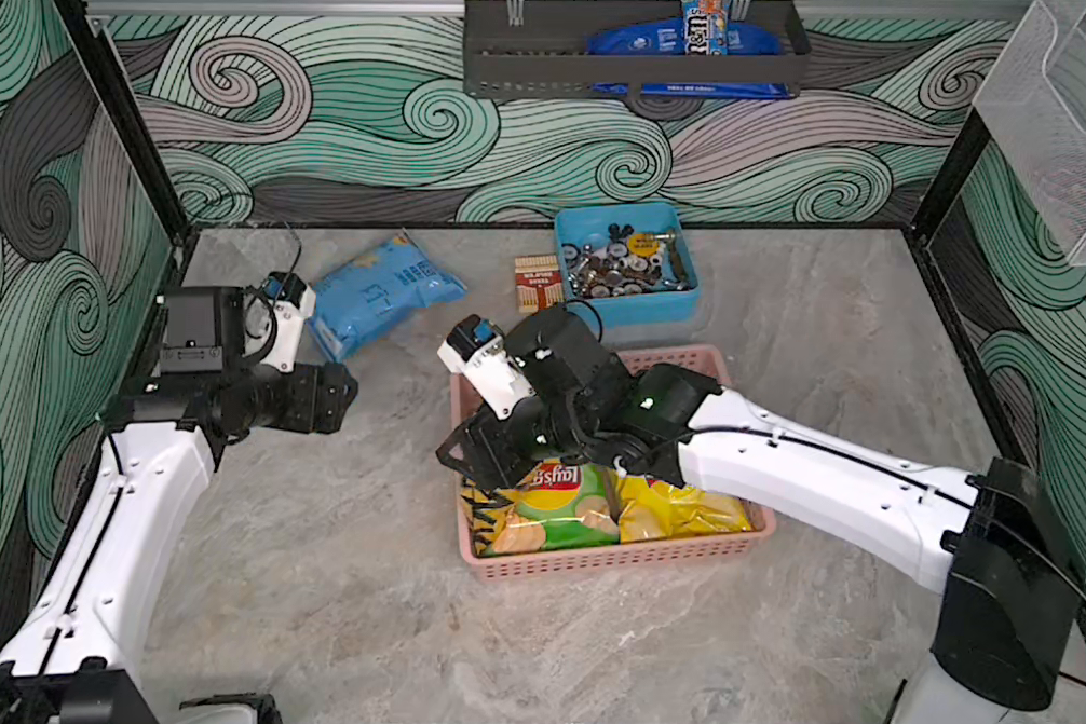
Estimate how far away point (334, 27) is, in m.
1.026
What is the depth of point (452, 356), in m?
0.710
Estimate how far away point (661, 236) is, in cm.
119.9
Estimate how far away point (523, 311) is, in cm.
112.2
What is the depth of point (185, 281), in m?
1.172
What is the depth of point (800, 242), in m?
1.224
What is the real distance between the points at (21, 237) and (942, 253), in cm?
129.7
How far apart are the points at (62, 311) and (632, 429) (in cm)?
76.3
